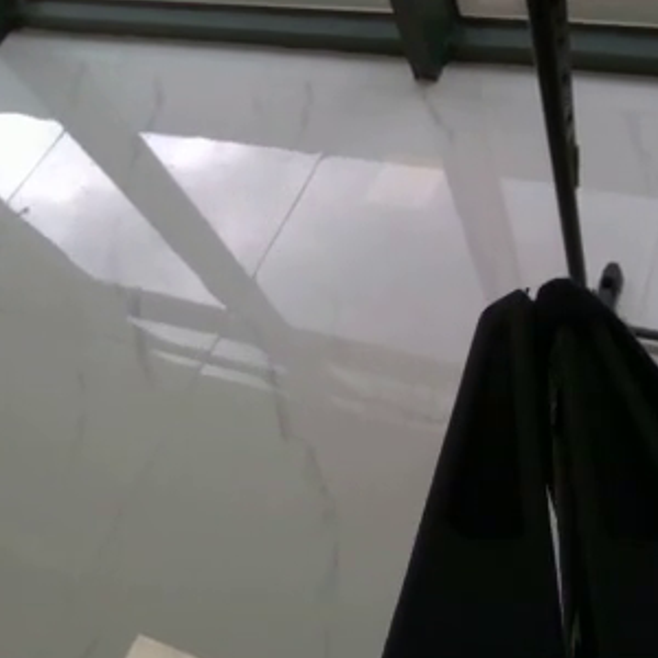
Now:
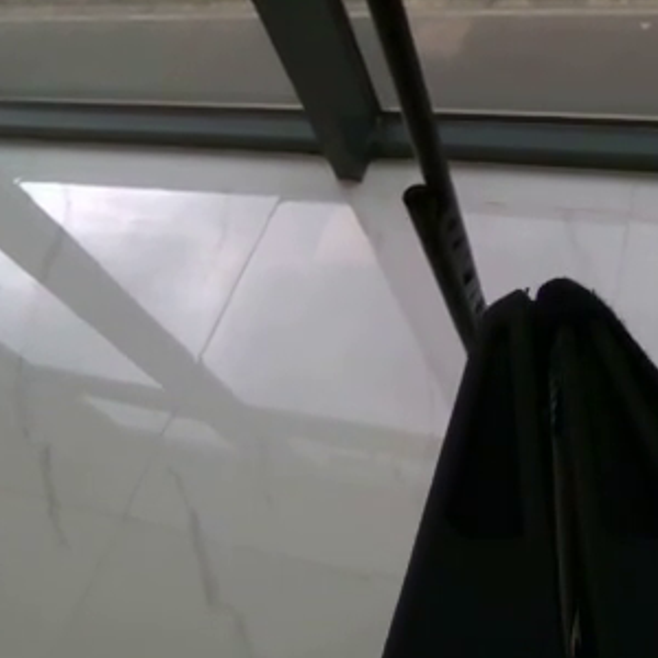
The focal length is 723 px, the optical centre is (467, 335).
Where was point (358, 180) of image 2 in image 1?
[434, 81]
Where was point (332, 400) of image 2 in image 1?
[401, 272]
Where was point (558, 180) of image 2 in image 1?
[625, 89]
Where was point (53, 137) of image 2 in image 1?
[147, 35]
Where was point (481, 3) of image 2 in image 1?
out of view
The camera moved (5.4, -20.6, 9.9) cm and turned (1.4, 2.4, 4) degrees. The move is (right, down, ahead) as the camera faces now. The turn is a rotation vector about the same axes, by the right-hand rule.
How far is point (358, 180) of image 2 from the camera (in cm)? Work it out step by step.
In image 1: (434, 81)
Lens distortion: small
Without the rotation = (434, 81) rotated by (-1.4, -2.4, -4) degrees = (387, 104)
Parallax in y = 104 - 180 = -76 px
Pixels from centre = 104 - 335 = -231 px
Depth = (focal length * move down - pixels from centre * move ahead) / parallax = (723 * (-20.6) - (-231) * 9.9) / (-76) = (-14893.8 - (-2286.9)) / (-76) = -12606.9 / (-76) = 165.9 cm
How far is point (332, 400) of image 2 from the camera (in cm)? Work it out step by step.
In image 1: (401, 272)
Lens distortion: small
Without the rotation = (401, 272) rotated by (-1.4, -2.4, -4) degrees = (367, 295)
Parallax in y = 295 - 400 = -105 px
Pixels from centre = 295 - 335 = -40 px
Depth = (focal length * move down - pixels from centre * move ahead) / parallax = (723 * (-20.6) - (-40) * 9.9) / (-105) = (-14893.8 - (-396)) / (-105) = -14497.8 / (-105) = 138.1 cm
